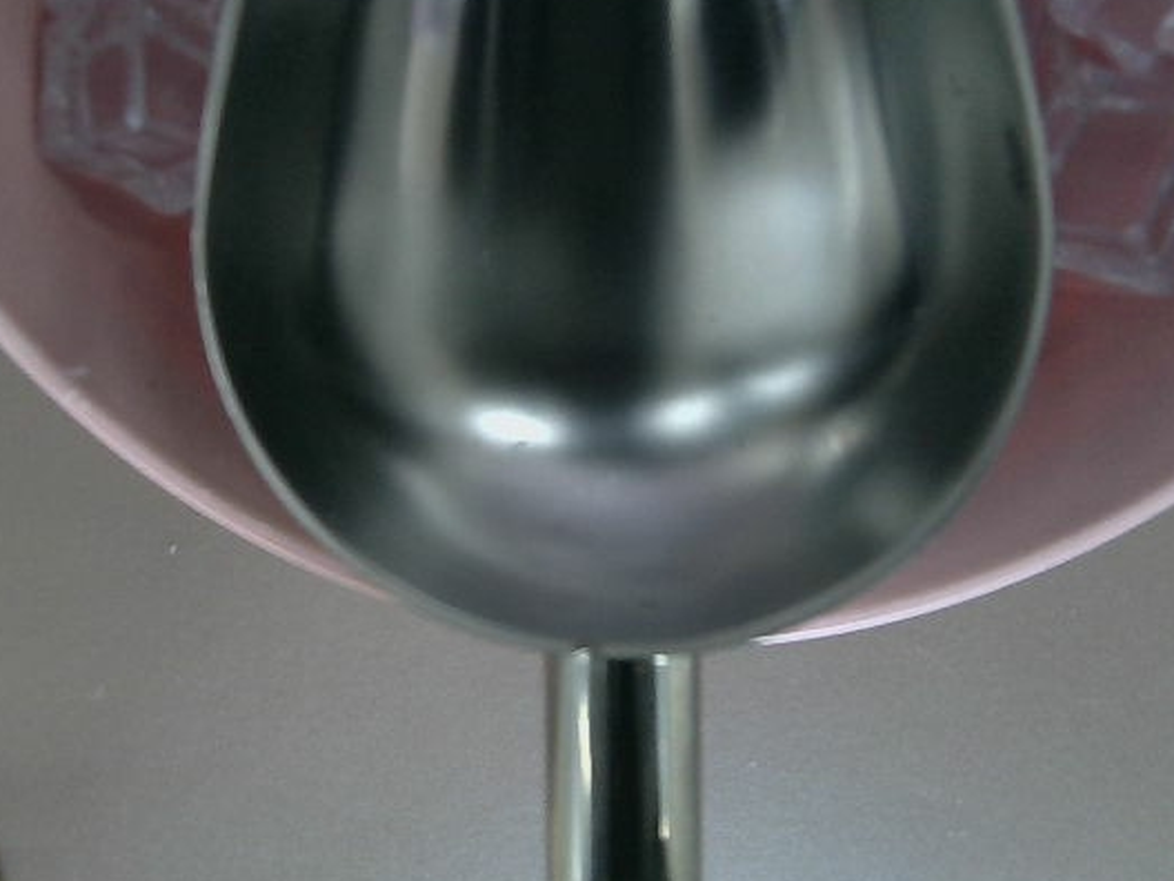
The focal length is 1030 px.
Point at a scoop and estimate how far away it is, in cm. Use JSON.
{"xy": [623, 290], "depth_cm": 13.4}
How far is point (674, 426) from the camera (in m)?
0.129
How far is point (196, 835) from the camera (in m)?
0.242
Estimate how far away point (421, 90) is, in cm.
13.9
